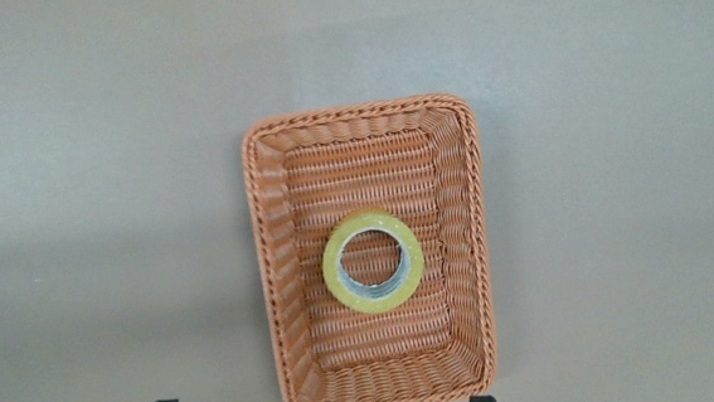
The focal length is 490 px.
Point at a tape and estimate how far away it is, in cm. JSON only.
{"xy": [384, 296], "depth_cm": 55.5}
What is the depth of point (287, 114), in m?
0.504
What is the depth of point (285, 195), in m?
0.562
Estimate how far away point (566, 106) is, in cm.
56.2
